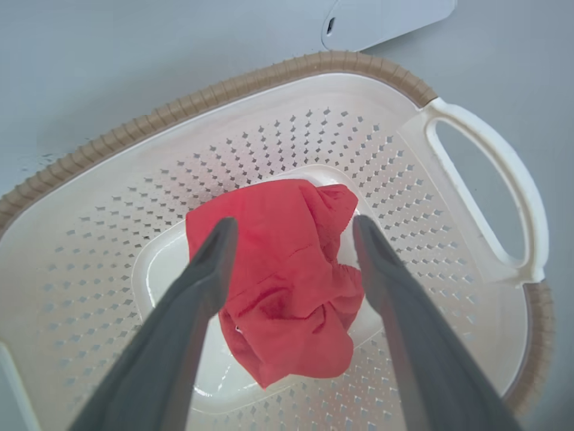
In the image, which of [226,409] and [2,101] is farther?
[226,409]

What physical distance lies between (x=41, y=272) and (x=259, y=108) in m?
0.176

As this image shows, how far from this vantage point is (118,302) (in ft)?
0.830

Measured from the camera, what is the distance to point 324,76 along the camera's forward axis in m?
0.185

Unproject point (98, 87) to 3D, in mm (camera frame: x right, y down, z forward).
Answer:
(-139, -94, 218)

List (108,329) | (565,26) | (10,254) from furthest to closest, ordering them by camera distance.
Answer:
(565,26), (108,329), (10,254)

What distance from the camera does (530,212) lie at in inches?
6.19

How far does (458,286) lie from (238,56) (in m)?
0.258

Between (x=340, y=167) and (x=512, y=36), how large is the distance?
0.288 metres

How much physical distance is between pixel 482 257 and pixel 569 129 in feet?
0.885

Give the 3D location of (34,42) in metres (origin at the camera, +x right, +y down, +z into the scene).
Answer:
(-0.142, -0.097, 0.163)

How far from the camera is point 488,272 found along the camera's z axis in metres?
0.196

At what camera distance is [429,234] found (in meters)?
0.250

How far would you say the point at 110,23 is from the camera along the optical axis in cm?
16.9

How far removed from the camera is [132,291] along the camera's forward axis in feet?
0.896

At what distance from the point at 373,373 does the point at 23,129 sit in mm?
343

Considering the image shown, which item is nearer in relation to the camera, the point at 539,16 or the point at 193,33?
the point at 193,33

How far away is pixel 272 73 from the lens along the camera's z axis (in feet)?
0.580

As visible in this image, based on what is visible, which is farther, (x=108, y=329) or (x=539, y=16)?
(x=539, y=16)

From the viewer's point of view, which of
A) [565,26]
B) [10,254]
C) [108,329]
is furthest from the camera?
[565,26]

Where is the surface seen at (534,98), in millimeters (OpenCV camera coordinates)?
(298, -141, 327)

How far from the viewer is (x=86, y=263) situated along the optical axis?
0.227 m
